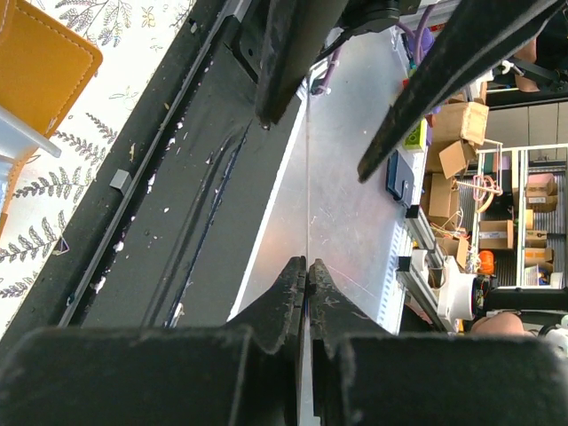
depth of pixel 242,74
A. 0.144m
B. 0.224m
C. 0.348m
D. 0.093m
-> C. 0.348m
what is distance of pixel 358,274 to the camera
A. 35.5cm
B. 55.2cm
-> B. 55.2cm
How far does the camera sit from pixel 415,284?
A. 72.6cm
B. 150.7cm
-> A. 72.6cm
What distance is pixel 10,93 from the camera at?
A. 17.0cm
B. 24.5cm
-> A. 17.0cm
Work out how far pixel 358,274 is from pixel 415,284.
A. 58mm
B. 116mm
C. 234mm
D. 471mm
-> C. 234mm
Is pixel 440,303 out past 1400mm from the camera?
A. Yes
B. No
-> B. No
